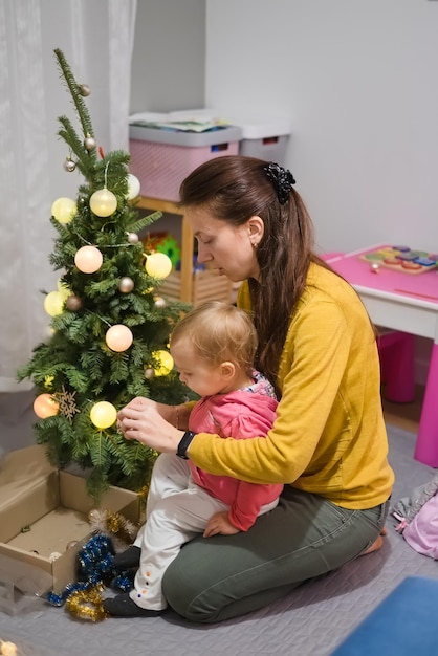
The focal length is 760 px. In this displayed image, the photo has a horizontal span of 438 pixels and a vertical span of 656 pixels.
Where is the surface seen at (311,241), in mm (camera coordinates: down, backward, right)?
(-159, -1407, 171)

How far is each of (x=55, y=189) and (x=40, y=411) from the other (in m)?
0.74

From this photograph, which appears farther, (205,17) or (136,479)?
(205,17)

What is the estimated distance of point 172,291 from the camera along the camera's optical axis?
2.62 metres

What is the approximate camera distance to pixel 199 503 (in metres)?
1.43

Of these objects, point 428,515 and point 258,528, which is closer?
point 258,528

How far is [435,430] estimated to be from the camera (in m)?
2.01

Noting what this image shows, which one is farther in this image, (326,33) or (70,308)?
(326,33)

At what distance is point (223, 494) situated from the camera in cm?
142

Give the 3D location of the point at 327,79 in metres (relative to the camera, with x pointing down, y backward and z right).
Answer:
(-0.84, -2.57, 0.36)

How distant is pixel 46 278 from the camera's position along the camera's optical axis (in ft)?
7.12

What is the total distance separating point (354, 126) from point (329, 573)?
1.53 m

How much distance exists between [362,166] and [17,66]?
1.17 metres

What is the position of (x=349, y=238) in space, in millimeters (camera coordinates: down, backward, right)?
(-312, -2660, 454)

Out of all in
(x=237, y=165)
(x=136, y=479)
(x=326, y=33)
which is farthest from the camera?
(x=326, y=33)

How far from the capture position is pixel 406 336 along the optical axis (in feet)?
7.98

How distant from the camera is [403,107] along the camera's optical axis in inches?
95.2

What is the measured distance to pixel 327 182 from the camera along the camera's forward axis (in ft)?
8.73

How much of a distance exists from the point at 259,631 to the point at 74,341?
0.67 m

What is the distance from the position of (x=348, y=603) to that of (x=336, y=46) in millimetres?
1785

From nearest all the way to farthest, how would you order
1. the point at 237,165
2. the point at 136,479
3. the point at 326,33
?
the point at 237,165
the point at 136,479
the point at 326,33

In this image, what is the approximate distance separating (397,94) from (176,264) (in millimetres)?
906

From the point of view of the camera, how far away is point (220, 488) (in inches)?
55.6
